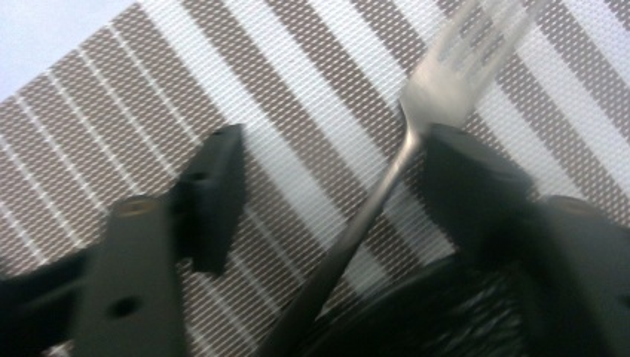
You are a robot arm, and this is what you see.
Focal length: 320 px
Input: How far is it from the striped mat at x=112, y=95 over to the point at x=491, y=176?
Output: 11.6 centimeters
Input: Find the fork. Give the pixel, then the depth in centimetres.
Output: x=415, y=127, 10.7 centimeters
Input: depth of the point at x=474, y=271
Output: 8.0 centimeters
